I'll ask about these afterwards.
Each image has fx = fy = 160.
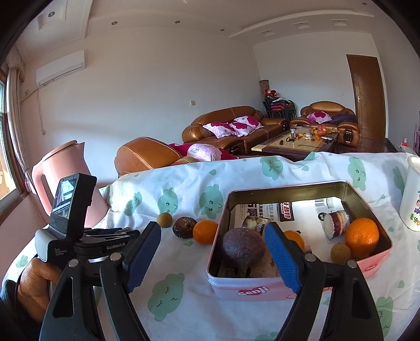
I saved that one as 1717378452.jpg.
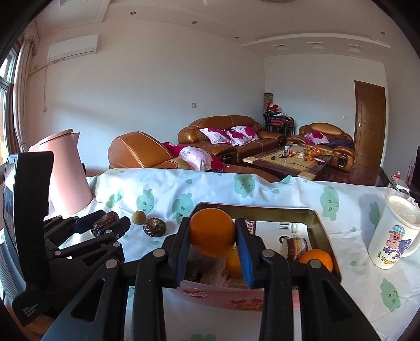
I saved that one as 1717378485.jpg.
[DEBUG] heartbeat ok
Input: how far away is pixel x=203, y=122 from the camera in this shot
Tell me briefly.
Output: Pixel x=203, y=122 lies at roughly 2.71 m from the camera.
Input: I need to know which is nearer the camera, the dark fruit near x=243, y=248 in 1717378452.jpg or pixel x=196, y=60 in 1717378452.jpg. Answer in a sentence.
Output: Between the dark fruit near x=243, y=248 in 1717378452.jpg and pixel x=196, y=60 in 1717378452.jpg, the one more in the foreground is the dark fruit near x=243, y=248 in 1717378452.jpg.
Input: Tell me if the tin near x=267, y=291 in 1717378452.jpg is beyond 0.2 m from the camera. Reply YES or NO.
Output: NO
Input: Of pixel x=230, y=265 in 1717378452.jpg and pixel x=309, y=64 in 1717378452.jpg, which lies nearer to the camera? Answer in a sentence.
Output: Comparing pixel x=230, y=265 in 1717378452.jpg with pixel x=309, y=64 in 1717378452.jpg, the nearer to the camera is pixel x=230, y=265 in 1717378452.jpg.
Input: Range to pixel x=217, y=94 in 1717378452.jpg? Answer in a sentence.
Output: By my estimate, pixel x=217, y=94 in 1717378452.jpg is 3.01 m from the camera.
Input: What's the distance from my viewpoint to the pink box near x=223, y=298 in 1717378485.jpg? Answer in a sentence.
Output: Seen from the camera, the pink box near x=223, y=298 in 1717378485.jpg lies at a depth of 0.13 m.
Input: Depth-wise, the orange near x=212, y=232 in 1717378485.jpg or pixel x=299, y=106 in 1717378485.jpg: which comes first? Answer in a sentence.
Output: Comparing the orange near x=212, y=232 in 1717378485.jpg and pixel x=299, y=106 in 1717378485.jpg, the smaller distance from the camera belongs to the orange near x=212, y=232 in 1717378485.jpg.
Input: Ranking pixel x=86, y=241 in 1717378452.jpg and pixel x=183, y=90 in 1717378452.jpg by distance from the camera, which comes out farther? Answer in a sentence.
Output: Comparing how far pixel x=86, y=241 in 1717378452.jpg and pixel x=183, y=90 in 1717378452.jpg are from the camera, the farther is pixel x=183, y=90 in 1717378452.jpg.
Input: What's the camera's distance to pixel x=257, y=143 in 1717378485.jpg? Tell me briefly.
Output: The depth of pixel x=257, y=143 in 1717378485.jpg is 2.82 m.
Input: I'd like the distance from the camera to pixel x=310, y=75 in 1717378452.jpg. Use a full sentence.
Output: The distance between the camera and pixel x=310, y=75 in 1717378452.jpg comes out to 2.84 m.
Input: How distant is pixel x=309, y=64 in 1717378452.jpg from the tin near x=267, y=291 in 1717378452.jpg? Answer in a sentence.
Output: The real-world distance between the tin near x=267, y=291 in 1717378452.jpg and pixel x=309, y=64 in 1717378452.jpg is approximately 4.64 m.
